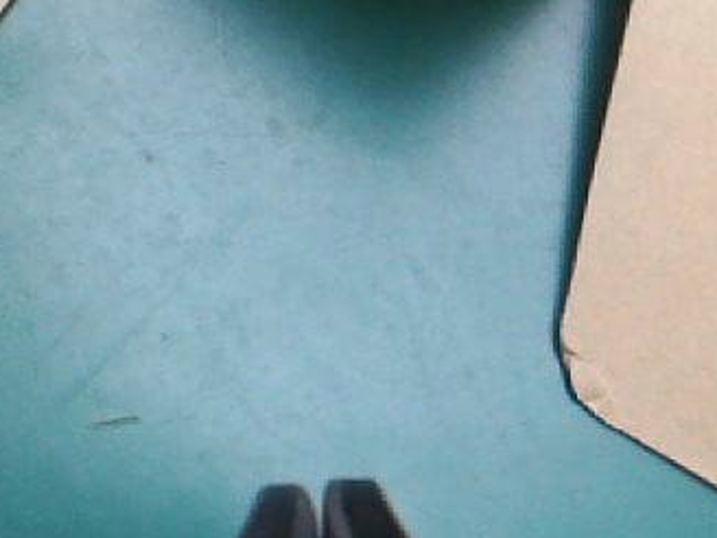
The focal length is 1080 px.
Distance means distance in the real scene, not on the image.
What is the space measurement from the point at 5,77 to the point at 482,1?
97 millimetres

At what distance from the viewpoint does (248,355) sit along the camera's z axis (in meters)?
0.201

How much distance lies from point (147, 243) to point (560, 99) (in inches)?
3.51

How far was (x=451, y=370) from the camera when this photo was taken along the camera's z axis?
20.8 cm

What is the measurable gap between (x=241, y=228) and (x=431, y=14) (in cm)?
6.0

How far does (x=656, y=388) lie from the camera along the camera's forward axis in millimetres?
214

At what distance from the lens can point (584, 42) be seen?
0.748 ft

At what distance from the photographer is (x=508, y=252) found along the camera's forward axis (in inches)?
8.47

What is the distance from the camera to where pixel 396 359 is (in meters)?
0.206

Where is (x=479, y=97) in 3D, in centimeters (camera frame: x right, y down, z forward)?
(2.5, -3.5, 22.1)

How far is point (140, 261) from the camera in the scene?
0.660ft

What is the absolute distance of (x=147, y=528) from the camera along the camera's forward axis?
0.191 meters

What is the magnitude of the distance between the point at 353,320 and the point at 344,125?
0.039 metres

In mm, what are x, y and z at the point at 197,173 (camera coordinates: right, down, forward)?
(-31, -18, 207)

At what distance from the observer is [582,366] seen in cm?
21.3

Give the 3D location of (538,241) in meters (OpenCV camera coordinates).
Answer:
(0.036, -0.005, 0.217)

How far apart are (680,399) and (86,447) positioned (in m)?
0.114
